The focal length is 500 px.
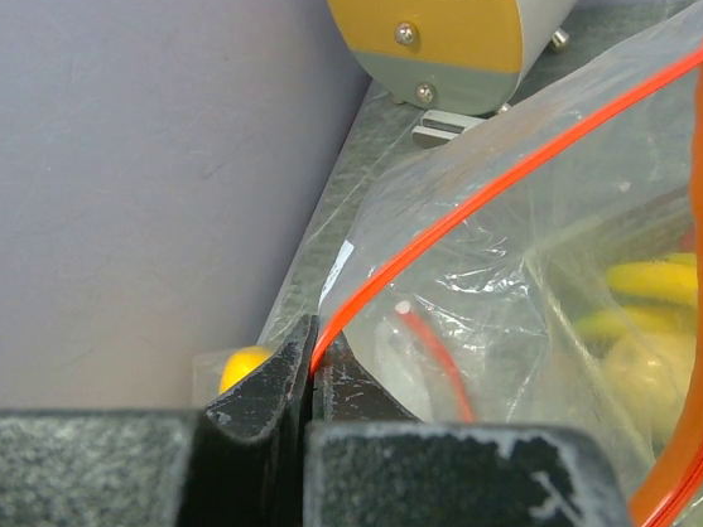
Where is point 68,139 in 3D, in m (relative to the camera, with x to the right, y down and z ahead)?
(-0.211, -0.093, 0.362)

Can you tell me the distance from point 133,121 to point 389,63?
0.959ft

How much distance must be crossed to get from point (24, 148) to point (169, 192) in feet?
0.421

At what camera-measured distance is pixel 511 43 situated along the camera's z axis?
44.3 centimetres

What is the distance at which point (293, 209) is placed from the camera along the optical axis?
0.611 meters

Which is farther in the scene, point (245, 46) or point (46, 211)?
point (245, 46)

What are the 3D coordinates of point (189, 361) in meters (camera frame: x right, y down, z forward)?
(-0.162, 0.098, 0.491)

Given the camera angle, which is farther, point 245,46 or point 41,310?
point 245,46

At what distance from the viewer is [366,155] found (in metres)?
0.623

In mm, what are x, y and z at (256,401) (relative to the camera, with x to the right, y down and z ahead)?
(-17, 24, 86)

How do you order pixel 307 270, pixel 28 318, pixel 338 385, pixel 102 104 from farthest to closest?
pixel 307 270 > pixel 102 104 > pixel 28 318 > pixel 338 385

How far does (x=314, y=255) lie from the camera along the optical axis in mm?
572

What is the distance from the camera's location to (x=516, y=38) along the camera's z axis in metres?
0.436

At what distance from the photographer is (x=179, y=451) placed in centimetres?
3.5

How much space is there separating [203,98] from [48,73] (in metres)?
0.147

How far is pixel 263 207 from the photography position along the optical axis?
56.3 centimetres

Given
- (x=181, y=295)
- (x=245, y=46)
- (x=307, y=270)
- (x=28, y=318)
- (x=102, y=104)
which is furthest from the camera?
(x=307, y=270)

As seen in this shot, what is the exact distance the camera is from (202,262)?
491 millimetres

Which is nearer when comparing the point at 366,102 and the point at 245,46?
the point at 245,46

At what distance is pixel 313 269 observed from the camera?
0.563m

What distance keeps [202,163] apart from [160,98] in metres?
0.071

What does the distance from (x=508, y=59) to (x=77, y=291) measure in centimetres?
42.4

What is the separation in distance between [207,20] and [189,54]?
42 millimetres
